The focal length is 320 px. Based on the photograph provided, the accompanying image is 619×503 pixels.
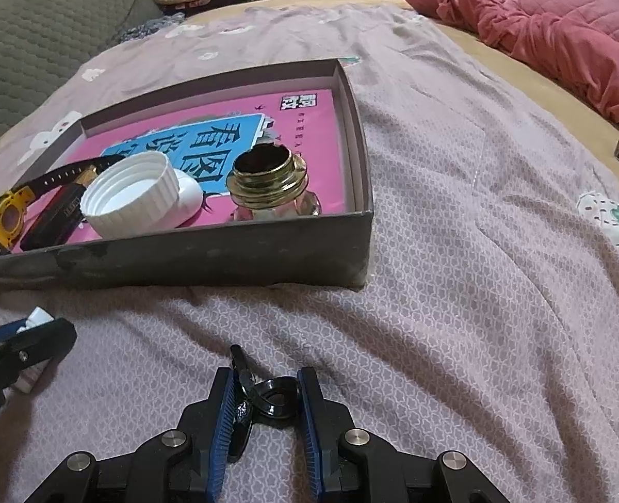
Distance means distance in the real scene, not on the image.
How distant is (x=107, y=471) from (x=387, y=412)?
91mm

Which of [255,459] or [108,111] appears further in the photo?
[108,111]

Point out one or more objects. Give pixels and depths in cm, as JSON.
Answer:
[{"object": "small black clip", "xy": [269, 398], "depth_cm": 10.6}]

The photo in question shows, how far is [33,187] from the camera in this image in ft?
0.626

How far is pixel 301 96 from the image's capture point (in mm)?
267

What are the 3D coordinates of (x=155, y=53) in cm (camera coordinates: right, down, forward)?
(-32.0, -46.0, 55.3)

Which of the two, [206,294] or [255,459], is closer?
[255,459]

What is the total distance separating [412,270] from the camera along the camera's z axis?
5.37 inches

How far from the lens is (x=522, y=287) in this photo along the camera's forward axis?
120mm

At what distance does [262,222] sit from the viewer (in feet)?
0.366

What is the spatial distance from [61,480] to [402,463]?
85 mm

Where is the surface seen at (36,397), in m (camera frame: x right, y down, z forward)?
(-0.140, 0.071, 0.106)

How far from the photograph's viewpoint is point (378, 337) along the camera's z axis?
11.7 centimetres

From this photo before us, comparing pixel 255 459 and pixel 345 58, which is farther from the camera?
pixel 345 58

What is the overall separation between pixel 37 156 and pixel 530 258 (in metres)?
0.530

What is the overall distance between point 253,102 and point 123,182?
165mm

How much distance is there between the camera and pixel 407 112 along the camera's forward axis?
0.242 meters

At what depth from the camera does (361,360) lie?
0.372 ft
